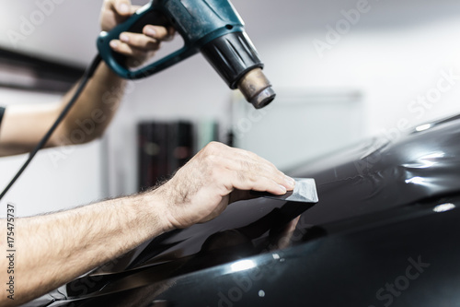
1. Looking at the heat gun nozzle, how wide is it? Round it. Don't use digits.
Four centimetres.
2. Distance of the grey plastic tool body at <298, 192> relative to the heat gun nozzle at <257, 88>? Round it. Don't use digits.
Nineteen centimetres.
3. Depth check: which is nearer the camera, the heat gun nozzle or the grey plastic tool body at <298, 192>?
The grey plastic tool body.
